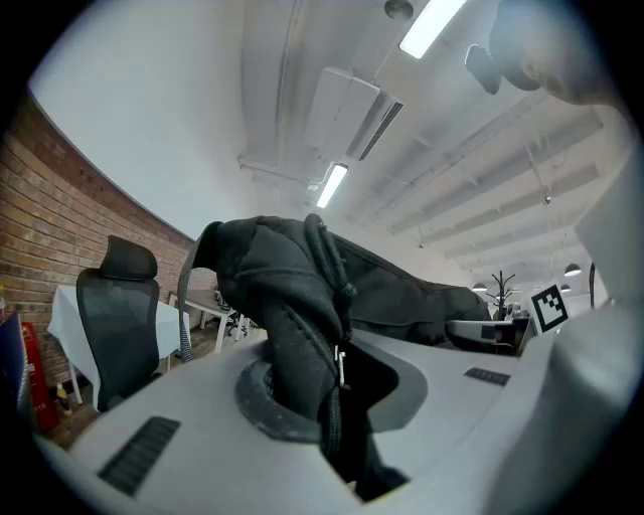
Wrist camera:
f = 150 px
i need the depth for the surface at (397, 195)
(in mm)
I'd estimate 2579 mm.

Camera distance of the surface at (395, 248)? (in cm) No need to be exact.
That's 395 cm.

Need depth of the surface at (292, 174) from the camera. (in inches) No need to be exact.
Its depth is about 78 in.

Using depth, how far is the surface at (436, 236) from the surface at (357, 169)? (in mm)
Somewhere around 2596 mm.

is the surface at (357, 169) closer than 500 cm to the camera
yes

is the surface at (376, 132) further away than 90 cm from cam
yes

